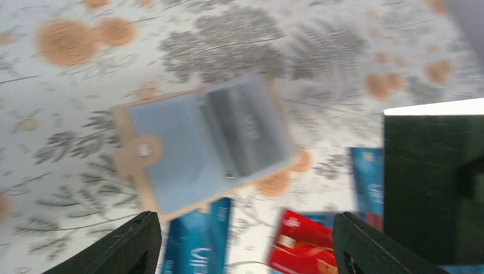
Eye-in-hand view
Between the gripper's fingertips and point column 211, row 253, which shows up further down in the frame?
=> point column 211, row 253
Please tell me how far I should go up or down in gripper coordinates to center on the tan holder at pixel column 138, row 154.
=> down 0.031 m
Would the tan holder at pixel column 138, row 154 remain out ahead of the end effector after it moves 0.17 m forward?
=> no
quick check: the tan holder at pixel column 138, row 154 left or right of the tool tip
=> left
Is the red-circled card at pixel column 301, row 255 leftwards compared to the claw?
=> no
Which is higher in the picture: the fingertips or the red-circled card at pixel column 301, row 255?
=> the fingertips
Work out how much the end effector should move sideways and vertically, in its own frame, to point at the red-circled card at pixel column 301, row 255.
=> right 0.052 m, down 0.126 m
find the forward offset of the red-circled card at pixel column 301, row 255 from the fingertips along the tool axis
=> about 0.090 m
